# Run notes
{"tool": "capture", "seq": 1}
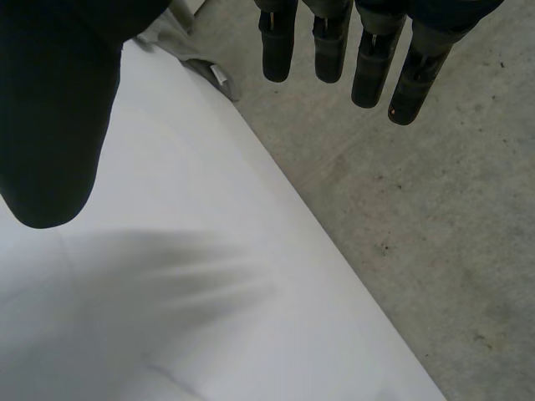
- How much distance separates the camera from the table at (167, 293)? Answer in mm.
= 226
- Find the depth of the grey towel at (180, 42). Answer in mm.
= 686
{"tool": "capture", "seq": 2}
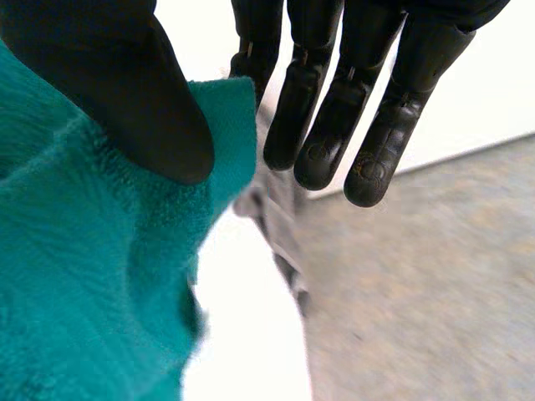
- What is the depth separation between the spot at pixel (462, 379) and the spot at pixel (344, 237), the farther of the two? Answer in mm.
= 251
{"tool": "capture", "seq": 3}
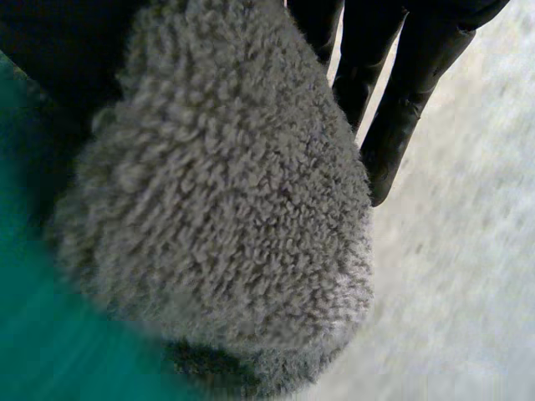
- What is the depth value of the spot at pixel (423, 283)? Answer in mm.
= 517
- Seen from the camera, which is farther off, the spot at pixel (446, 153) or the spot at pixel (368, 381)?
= spot at pixel (446, 153)
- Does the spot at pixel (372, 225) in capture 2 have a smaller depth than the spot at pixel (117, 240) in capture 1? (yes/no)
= No.
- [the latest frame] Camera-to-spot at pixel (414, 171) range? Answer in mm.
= 585
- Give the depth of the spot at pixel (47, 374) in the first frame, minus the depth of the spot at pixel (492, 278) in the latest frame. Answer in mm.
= -369
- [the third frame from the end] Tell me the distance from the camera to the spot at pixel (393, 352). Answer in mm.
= 503
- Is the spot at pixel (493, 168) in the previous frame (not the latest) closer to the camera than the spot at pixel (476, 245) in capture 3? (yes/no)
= No.
